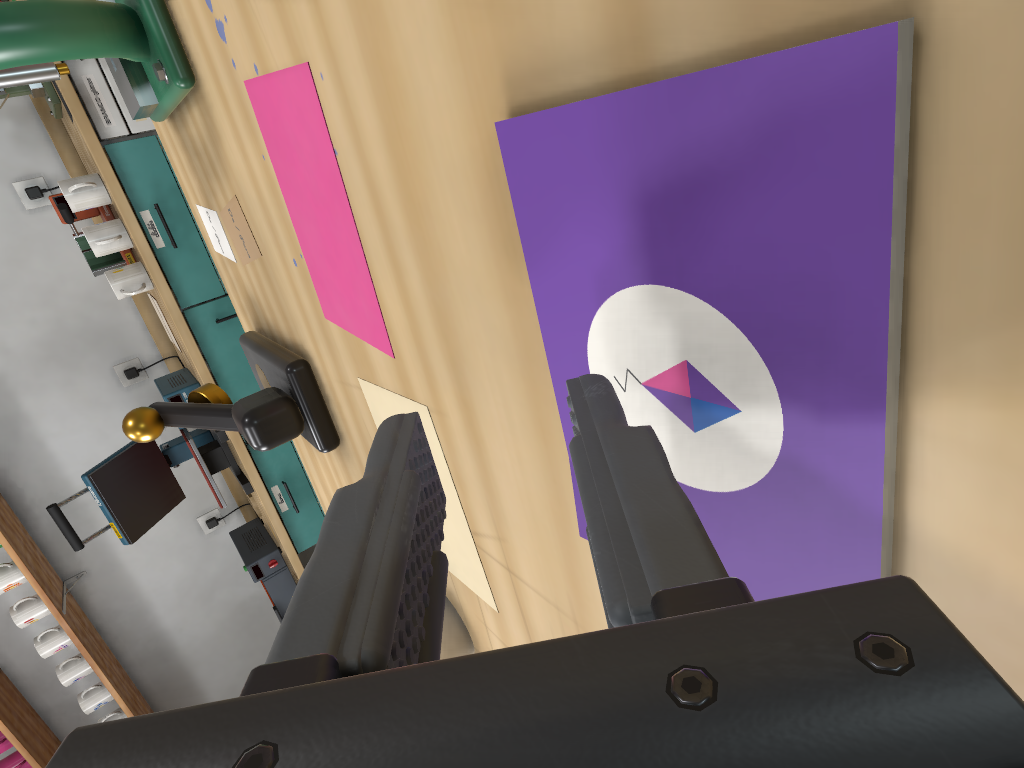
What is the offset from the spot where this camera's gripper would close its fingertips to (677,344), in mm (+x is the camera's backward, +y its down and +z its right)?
(5, -25, 44)

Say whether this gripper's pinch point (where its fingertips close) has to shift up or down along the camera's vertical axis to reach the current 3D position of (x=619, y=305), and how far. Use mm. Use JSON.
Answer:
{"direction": "up", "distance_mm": 36}

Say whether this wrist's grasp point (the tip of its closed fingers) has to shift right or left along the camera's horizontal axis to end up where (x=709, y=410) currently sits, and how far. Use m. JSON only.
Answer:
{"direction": "right", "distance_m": 0.052}

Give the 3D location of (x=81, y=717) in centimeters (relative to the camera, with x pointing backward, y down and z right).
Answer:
(-226.1, 127.3, -164.4)

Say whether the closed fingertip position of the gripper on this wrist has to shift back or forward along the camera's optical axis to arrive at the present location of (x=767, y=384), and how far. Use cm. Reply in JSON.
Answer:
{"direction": "back", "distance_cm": 2.1}

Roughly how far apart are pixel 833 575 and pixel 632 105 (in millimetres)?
117

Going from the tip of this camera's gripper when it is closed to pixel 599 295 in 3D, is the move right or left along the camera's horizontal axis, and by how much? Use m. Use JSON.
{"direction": "right", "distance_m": 0.026}

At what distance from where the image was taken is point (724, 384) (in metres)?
0.141

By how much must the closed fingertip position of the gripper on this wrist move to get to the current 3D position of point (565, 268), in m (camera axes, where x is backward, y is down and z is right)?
(-0.018, -0.048, 0.018)

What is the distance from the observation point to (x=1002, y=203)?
89mm

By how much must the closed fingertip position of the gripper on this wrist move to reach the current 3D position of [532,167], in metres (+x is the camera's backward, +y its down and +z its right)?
(-0.011, -0.075, 0.008)

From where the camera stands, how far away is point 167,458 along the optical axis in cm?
203.6

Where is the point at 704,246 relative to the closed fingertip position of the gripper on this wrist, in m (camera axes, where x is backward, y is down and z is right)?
(0.023, -0.045, 0.044)

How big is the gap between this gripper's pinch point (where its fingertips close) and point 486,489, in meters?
0.158

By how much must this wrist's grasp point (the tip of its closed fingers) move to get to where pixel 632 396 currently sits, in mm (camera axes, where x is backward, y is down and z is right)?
(-18, -11, 37)

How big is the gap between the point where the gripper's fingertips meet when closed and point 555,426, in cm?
7.2

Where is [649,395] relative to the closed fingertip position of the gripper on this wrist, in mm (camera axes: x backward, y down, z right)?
(-12, -12, 40)

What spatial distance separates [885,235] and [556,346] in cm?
10.4

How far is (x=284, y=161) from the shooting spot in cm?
34.0

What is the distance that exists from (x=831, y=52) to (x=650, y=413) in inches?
3.78
